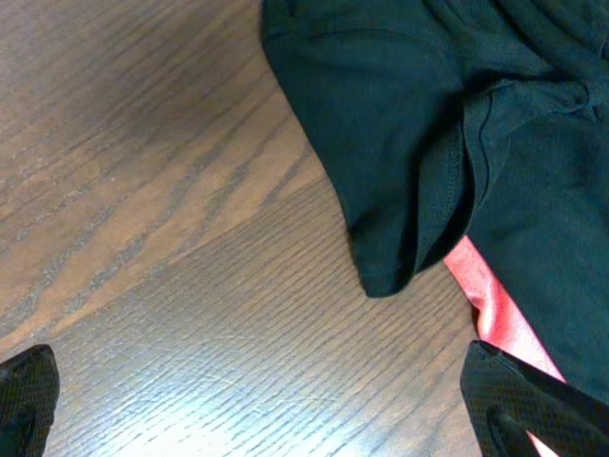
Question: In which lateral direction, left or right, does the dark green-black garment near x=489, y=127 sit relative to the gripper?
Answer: Right.

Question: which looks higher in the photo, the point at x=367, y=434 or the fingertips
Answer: The fingertips.

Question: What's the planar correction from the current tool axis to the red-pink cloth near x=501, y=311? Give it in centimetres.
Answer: 14.9 centimetres right, then 8.0 centimetres down.

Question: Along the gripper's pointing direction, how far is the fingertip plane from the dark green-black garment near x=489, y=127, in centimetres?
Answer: 16.9 centimetres.

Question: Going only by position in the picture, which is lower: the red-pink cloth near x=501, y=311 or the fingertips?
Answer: The fingertips.

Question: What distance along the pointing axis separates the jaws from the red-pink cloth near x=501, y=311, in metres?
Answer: 0.136 metres.

